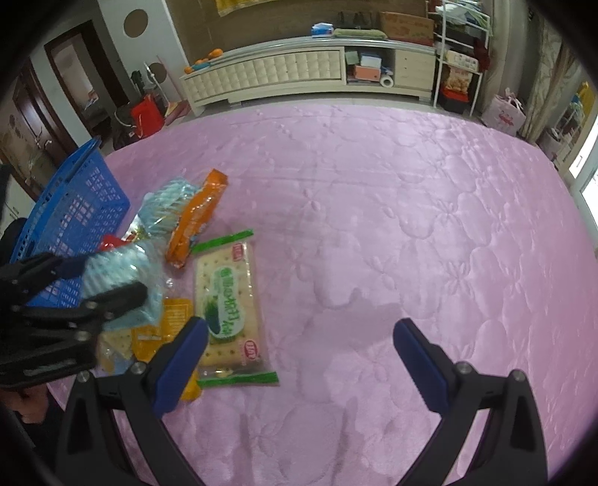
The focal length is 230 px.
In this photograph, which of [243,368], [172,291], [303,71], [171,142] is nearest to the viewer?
[243,368]

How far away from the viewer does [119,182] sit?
1.113 feet

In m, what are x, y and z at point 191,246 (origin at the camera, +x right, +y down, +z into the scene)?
(-0.109, -0.008, 0.212)

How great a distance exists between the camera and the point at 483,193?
7.88 inches

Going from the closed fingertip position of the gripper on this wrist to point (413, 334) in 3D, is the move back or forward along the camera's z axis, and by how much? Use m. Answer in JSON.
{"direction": "back", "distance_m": 0.042}

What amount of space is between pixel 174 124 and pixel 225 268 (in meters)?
1.884

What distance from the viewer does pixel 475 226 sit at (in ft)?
0.597

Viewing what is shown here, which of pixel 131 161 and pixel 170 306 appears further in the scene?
pixel 131 161

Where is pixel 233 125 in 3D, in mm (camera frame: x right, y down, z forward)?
(-116, -225, 341)

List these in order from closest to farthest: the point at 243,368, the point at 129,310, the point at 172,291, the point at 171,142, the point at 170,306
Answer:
the point at 129,310, the point at 243,368, the point at 170,306, the point at 172,291, the point at 171,142

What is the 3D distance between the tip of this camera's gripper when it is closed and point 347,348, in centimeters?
5.2

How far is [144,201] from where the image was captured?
25.2cm

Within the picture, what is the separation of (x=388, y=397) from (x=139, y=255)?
20.3 cm

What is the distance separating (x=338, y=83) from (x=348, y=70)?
4.80 inches

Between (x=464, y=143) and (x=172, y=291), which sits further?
(x=464, y=143)

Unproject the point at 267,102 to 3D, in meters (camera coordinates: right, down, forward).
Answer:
(-0.215, -1.010, 1.268)

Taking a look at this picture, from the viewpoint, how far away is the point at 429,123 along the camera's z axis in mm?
277

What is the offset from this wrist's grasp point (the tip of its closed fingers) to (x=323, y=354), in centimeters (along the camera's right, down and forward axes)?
(1.6, 3.6, 2.4)

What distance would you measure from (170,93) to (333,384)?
231.2cm

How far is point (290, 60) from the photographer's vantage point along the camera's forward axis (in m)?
1.011

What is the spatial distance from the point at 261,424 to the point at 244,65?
64.30 inches

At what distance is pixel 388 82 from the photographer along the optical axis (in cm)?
104.8

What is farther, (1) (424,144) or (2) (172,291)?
(1) (424,144)

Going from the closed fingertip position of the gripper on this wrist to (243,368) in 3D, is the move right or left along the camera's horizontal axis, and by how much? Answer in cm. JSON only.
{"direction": "left", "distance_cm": 4.2}

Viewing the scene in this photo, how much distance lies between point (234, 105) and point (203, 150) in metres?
1.386

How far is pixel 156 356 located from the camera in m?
0.071

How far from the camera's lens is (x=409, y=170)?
0.229 meters
